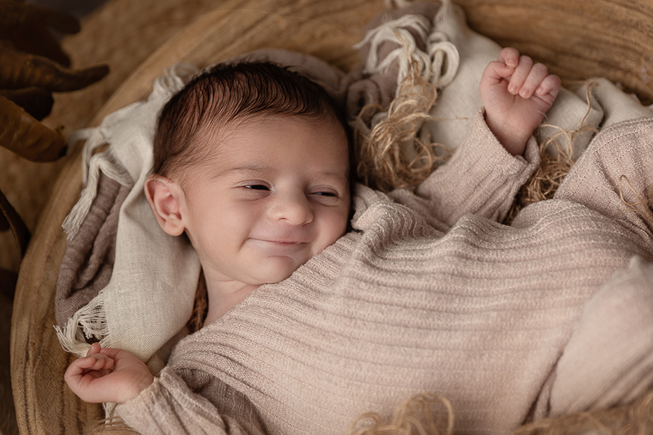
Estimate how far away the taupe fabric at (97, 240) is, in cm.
62.4
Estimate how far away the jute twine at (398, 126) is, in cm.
63.8
